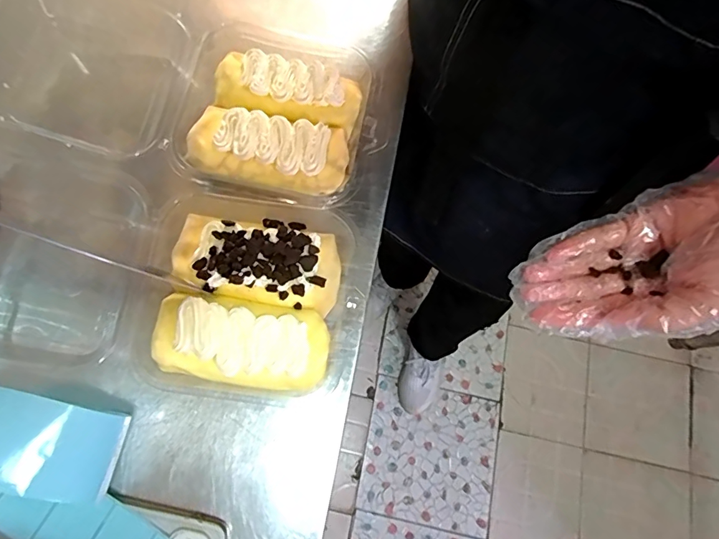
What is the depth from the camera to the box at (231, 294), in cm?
31.5
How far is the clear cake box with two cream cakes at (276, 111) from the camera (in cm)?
35.0
